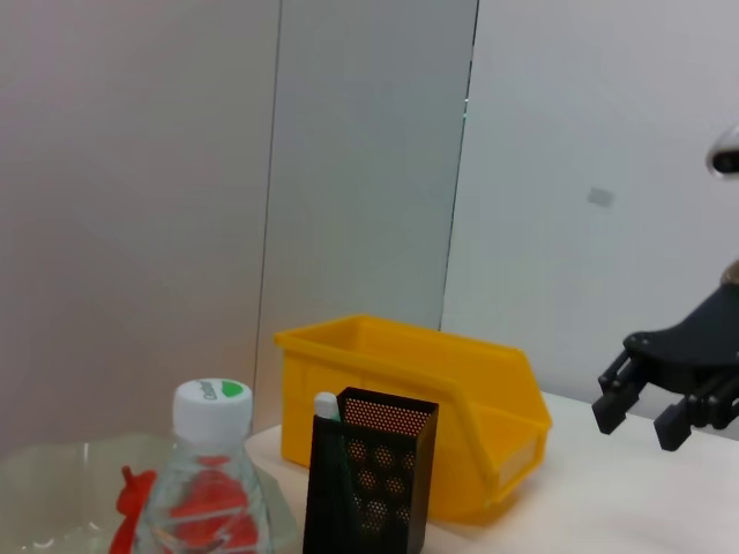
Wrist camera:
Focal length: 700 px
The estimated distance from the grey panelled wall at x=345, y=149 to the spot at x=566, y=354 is 427 mm.
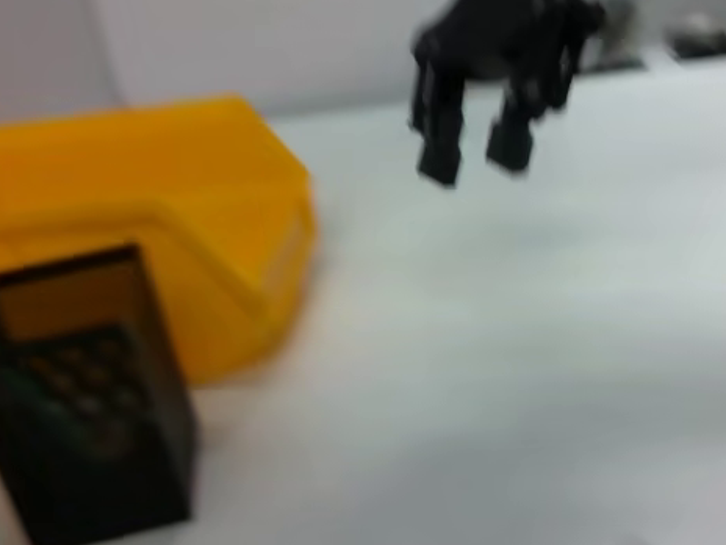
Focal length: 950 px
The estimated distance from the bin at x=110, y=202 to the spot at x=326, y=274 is 176 mm.
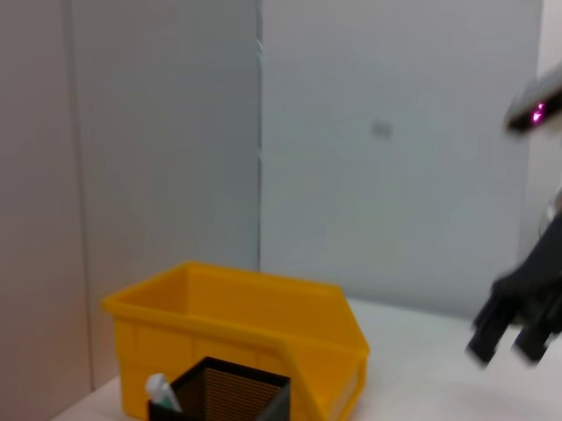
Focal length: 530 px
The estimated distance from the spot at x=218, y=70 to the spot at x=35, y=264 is 380 mm.
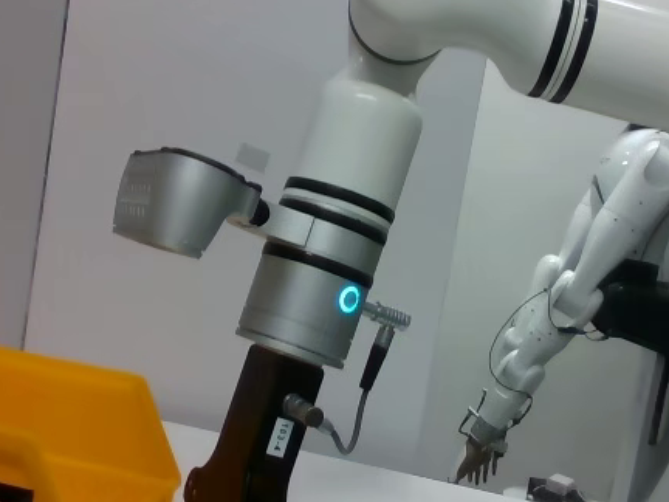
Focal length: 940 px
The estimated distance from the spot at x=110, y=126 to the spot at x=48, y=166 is 74 mm.
